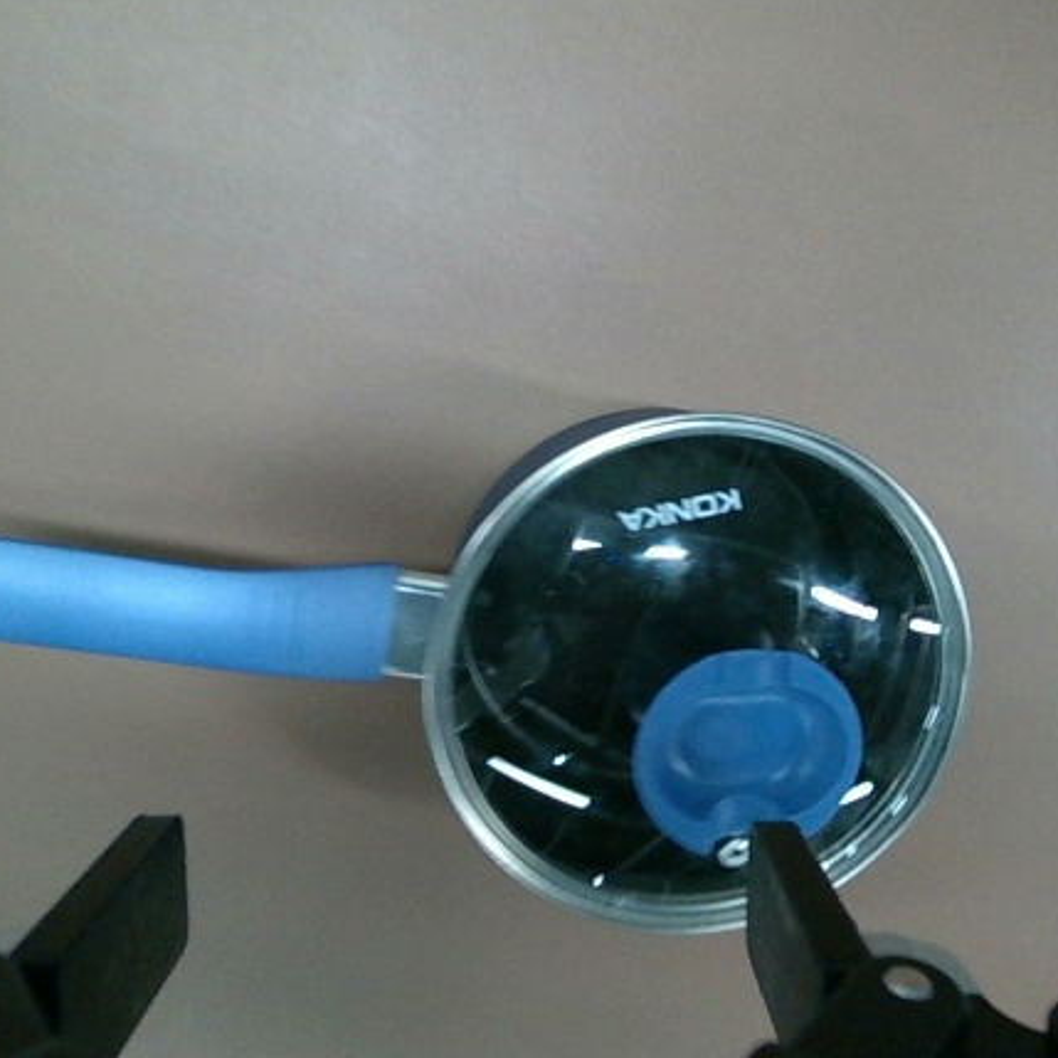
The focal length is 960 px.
[request] Compared with panning right, does panning the camera left carry less or more chance of the smooth blue plastic knob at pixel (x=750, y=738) blocking the middle of the view?
[reply] less
[request] Would you be wrong to say the smooth blue plastic knob is in neither the centre nor the left of the picture?
[reply] no
